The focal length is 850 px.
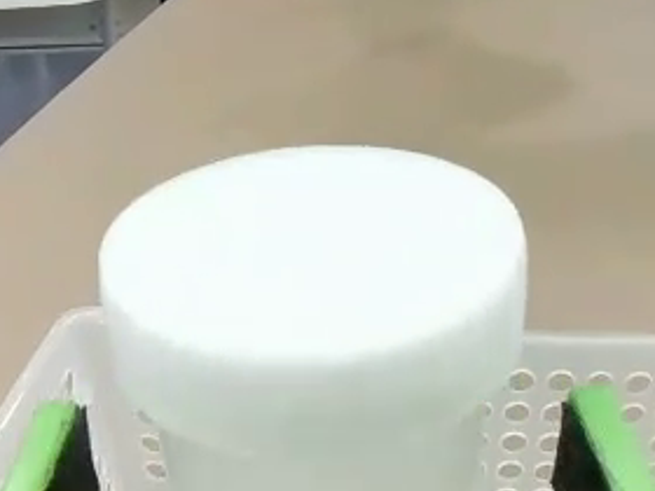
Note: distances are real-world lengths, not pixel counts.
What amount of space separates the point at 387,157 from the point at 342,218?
0.060 ft

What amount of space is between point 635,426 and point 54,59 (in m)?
3.917

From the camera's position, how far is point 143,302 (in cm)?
8.9

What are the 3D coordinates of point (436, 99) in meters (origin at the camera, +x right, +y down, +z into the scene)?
(0.080, -0.106, 0.610)

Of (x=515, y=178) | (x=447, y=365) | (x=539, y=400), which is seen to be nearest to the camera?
(x=447, y=365)

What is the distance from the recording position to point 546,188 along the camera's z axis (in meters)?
0.480

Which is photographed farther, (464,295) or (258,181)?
(258,181)

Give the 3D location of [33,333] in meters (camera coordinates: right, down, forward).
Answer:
(-0.133, 0.041, 0.370)

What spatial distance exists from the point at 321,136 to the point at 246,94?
4.16 inches

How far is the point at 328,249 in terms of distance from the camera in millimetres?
97

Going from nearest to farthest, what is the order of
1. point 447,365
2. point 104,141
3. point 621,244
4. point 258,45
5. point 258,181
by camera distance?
point 447,365 → point 258,181 → point 621,244 → point 104,141 → point 258,45

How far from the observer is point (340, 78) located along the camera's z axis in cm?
65.7

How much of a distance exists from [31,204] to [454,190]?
42.5 cm

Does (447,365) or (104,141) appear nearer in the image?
(447,365)

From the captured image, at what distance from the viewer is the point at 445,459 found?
0.094 meters

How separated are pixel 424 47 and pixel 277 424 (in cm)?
67.4

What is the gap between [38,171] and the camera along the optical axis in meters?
0.524

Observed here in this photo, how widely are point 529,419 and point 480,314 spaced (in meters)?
0.174

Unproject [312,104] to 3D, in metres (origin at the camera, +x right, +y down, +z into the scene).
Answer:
(-0.011, -0.103, 0.611)

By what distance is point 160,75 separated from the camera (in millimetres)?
680

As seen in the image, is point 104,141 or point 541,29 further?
point 541,29

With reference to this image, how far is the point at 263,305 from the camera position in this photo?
0.287ft

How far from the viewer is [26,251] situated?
1.429 ft
